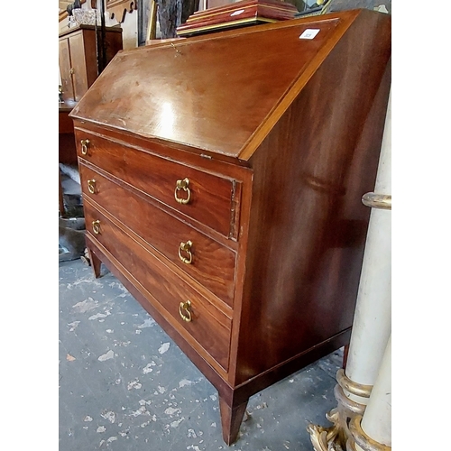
**Checking: how far is the bureau front foot at x=231, y=420 from my camera right now? [centimetres] A rough figure will do. Just the number.**
144

**Give me the difference in range between the wooden drawer at x=165, y=289 and the bureau side panel at x=312, y=207, the first being farther. [centimetres] A rough figure will do. Just the number.**
28

**Depth reading at the point at x=291, y=47? [centimetres] A rough figure will do. Just the number.**
128

**Distance of the white painted column at x=374, y=280 relative to the bureau side panel at x=312, y=207? [centimetres] A rough figure will do. Just the number.**
22

**Report the depth value at the white painted column at x=374, y=280. [centimetres] A rough figure will do. Just the number.**
129

**What's the z-distance of the point at x=258, y=5 from the camera? [centimetres] A rough figure will do. Just the number.**
143

**How far is the point at x=281, y=172 from me, looking through this camera? [centimetres] A rough figure will do. Just the number.**
124

